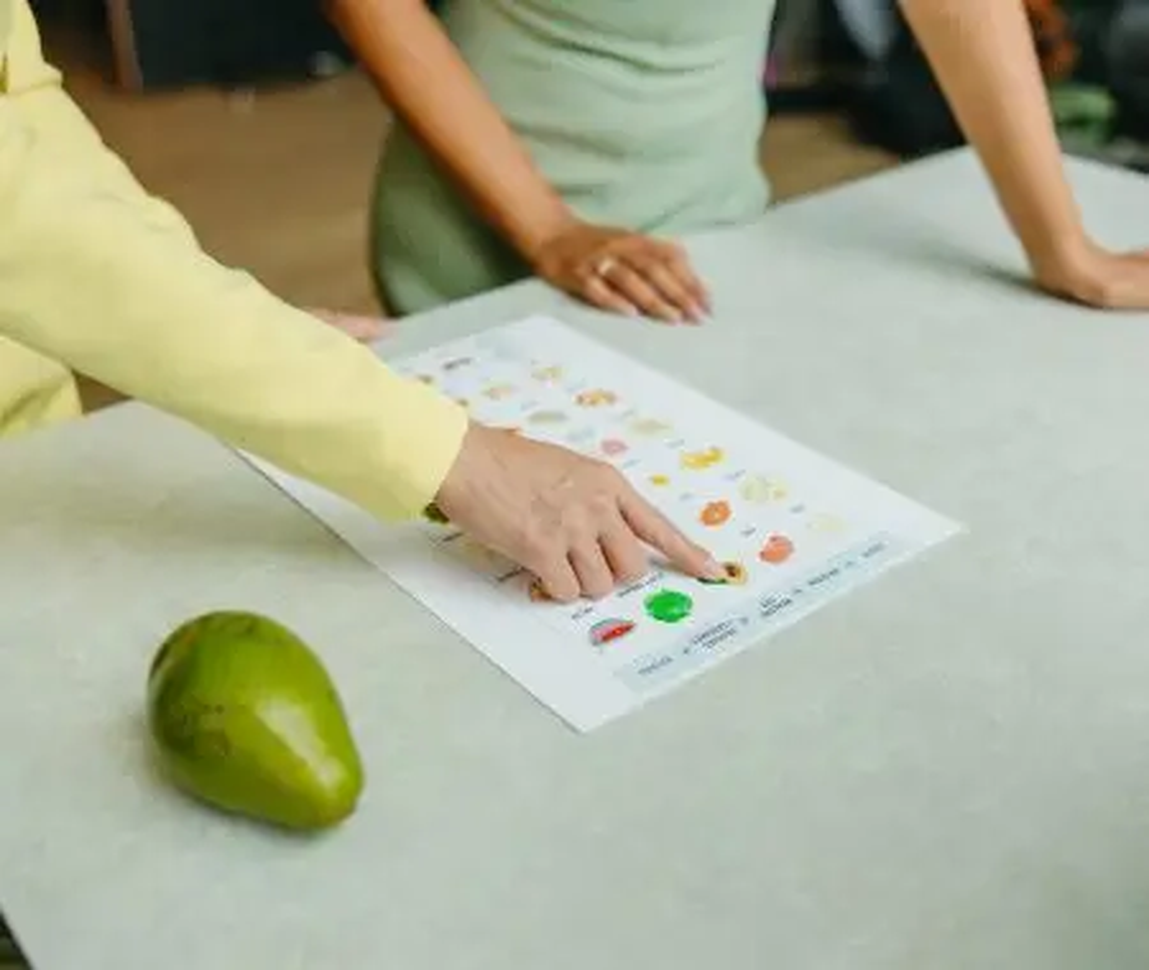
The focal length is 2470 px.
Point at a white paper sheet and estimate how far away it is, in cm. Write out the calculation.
Location: (672, 465)
Edge pixels: (254, 460), (948, 537)
Apparent span = sqrt((948 - 254)**2 + (537 - 460)**2) = 698 px
Actual span ~ 40.6 cm
Depth = focal length * actual span / apparent span = 2470 * 40.6 / 698 = 143.7 cm
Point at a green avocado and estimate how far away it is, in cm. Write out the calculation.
Location: (254, 723)
Edge pixels: (169, 636), (343, 820)
Apparent span = sqrt((343 - 169)**2 + (820 - 636)**2) = 253 px
Actual span ~ 12.6 cm
Depth = focal length * actual span / apparent span = 2470 * 12.6 / 253 = 123.0 cm
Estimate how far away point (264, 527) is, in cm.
145.3
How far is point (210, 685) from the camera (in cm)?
123.5
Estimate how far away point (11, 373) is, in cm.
161.4
